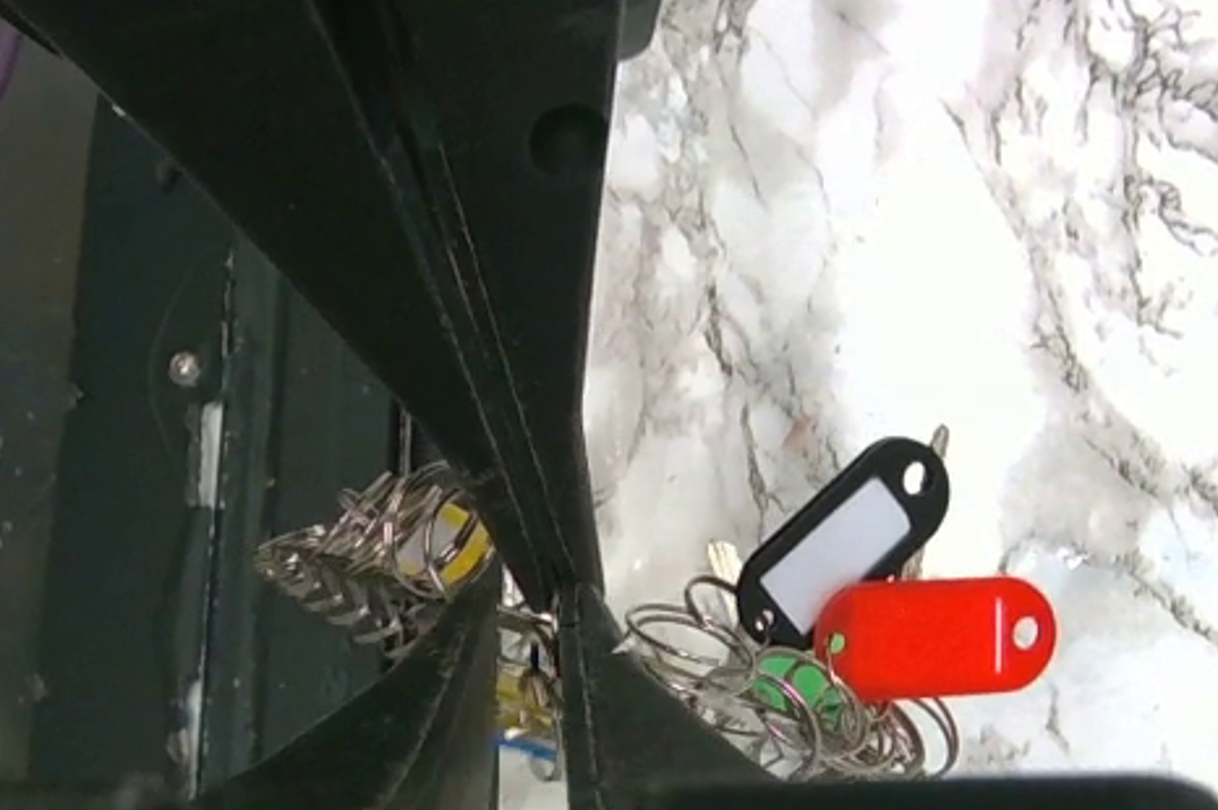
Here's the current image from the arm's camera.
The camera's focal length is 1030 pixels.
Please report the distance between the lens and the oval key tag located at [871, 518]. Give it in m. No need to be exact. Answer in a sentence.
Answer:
The distance between the lens and the oval key tag located at [871, 518] is 0.19 metres.
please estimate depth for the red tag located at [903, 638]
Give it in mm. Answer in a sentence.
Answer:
The red tag located at [903, 638] appears at a camera distance of 186 millimetres.
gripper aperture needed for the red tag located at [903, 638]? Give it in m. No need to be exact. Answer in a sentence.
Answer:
Measured across, the red tag located at [903, 638] comes to 0.02 metres.
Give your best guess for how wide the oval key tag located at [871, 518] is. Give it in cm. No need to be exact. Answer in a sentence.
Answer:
A grasp on the oval key tag located at [871, 518] requires a jaw opening of about 2 centimetres.
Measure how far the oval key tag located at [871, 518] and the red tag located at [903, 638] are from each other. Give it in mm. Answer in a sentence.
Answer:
Going straight from the oval key tag located at [871, 518] to the red tag located at [903, 638] covers 23 millimetres.
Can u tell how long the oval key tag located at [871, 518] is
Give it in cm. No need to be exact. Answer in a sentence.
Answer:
At full length, the oval key tag located at [871, 518] measures close to 5 centimetres.
